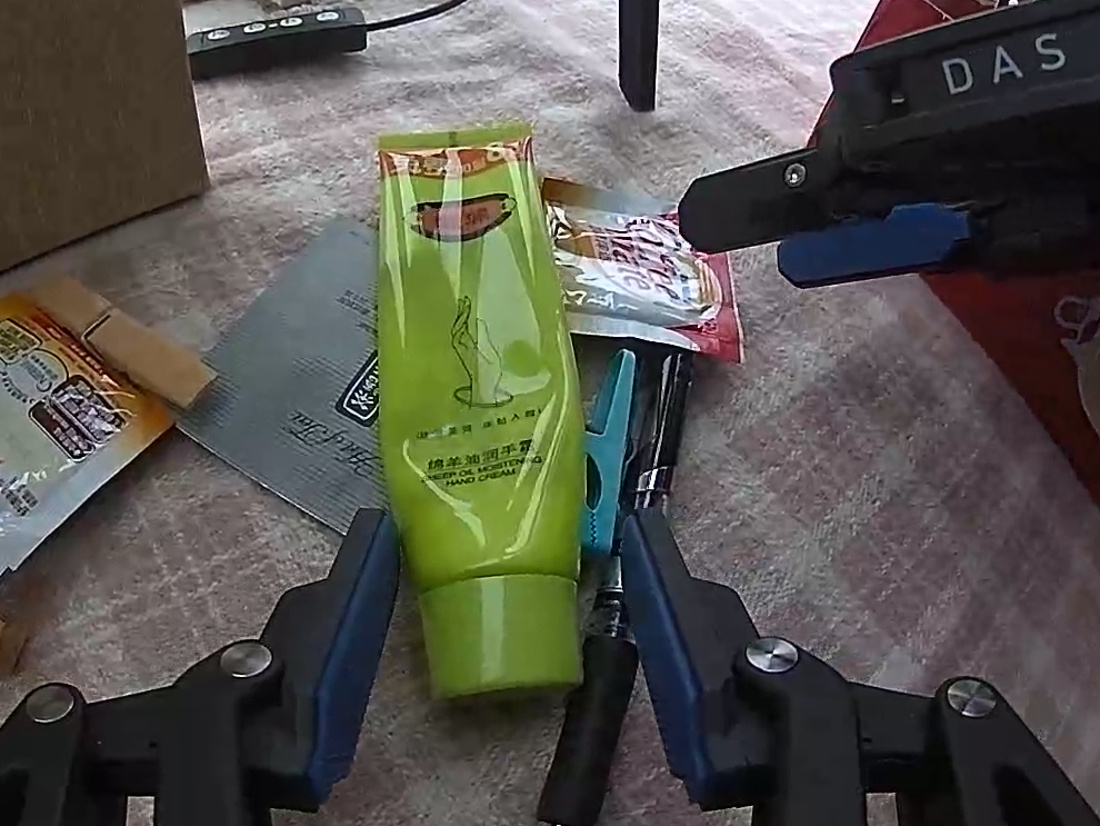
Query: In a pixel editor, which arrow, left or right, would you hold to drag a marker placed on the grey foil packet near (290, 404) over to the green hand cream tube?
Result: right
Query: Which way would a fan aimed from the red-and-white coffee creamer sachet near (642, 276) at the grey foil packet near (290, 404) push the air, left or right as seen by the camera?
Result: left
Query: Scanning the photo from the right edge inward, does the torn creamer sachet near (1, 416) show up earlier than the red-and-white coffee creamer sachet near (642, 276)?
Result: no
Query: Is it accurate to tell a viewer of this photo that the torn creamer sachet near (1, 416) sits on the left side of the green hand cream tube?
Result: yes
